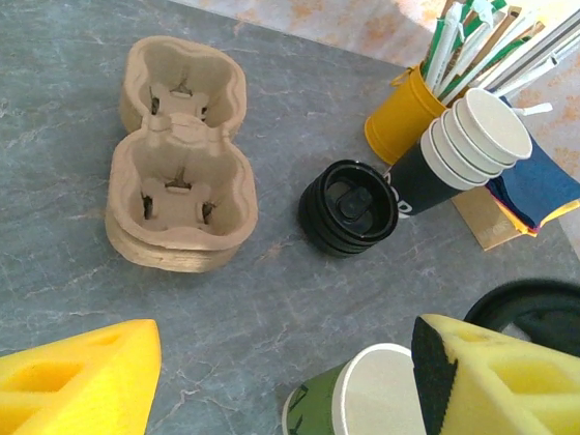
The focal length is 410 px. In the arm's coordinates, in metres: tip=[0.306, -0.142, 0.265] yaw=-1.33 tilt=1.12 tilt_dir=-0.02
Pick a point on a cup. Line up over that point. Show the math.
Cup: pixel (371, 400)
Where the gripper would land: (113, 421)
Gap right in the image ≈ 0.151 m
Gap up in the image ≈ 0.013 m
Image right, in the arm's axes = (cos(yaw), sin(yaw)) = (cos(-1.33), sin(-1.33)) = (0.238, -0.971)
Image up, in the arm's axes = (-sin(yaw), cos(yaw)) = (0.971, 0.238)
Move = gap right · image right + gap up · image up = 0.151 · (0.238, -0.971) + 0.013 · (0.971, 0.238) = (0.049, -0.144) m
Goal = tip + move = (0.306, -0.142) + (0.049, -0.144) = (0.355, -0.286) m
Length of the move = √(0.049² + (-0.144)²) = 0.152 m
Already lined up (within 0.02 m)? 0.152 ≥ 0.02, so no
